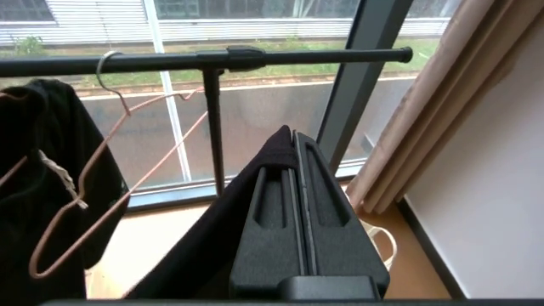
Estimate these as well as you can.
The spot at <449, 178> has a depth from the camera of 114.7 centimeters.
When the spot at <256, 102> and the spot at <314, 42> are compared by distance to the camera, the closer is the spot at <314, 42>.
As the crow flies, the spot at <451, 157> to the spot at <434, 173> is 11.6 centimeters.
